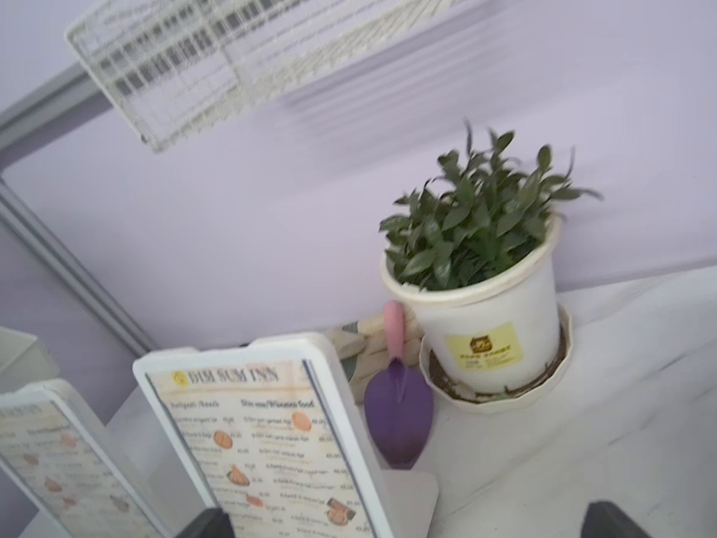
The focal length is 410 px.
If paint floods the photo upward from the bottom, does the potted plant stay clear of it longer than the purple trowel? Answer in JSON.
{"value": "yes"}
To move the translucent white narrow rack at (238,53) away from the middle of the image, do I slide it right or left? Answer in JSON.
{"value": "left"}
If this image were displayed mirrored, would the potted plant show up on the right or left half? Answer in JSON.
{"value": "left"}
